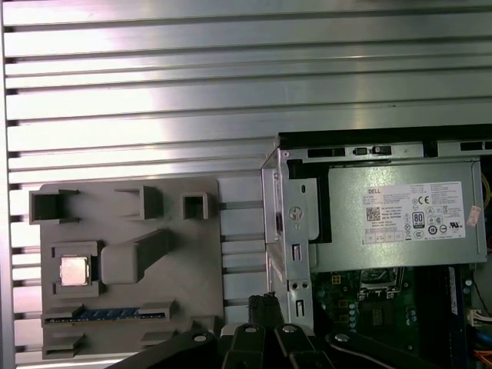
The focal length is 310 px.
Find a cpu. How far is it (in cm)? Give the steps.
Pixel: (74, 270)
Endpoints: (60, 271), (89, 271)
Size in the image = 89 - 60 = 29 px
True size ≈ 3.4 cm
Depth = focal length × true size / size in the image = 310 × 3.4 / 29 = 36.3 cm
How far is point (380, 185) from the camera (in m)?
0.225
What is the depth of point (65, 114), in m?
0.380
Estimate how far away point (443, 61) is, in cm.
39.4
